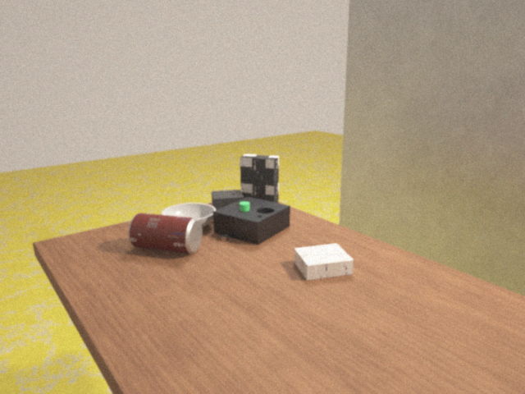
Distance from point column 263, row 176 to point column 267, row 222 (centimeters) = 18
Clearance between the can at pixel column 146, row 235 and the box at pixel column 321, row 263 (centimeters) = 18
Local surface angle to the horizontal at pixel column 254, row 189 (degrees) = 90
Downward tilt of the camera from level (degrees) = 17
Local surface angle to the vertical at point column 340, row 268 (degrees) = 0
